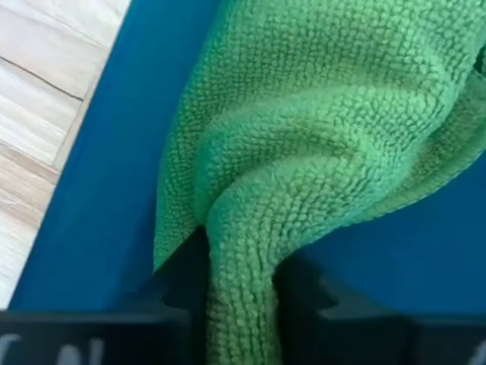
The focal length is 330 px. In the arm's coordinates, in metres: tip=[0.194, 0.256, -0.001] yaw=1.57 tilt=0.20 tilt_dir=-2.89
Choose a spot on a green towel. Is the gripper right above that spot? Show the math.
Green towel: pixel (334, 132)
Where the gripper would land: (233, 239)
Offset right in the image ~ 0.024 m
Offset up in the image ~ 0.035 m
Image right, in the arm's axes = (cos(yaw), sin(yaw)) = (cos(1.57), sin(1.57)) = (0.001, 1.000)
Image up, in the arm's axes = (-sin(yaw), cos(yaw)) = (-1.000, 0.001)
Move = offset right * image right + offset up * image up = 0.024 * (0.001, 1.000) + 0.035 * (-1.000, 0.001) = (-0.035, 0.024) m
Target = tip + move = (0.194, 0.256) + (-0.035, 0.024) = (0.159, 0.280) m
Distance to move = sqrt((-0.035)**2 + 0.024**2) = 0.042 m
Lined up (within 0.02 m)? 0.042 >= 0.02, so no
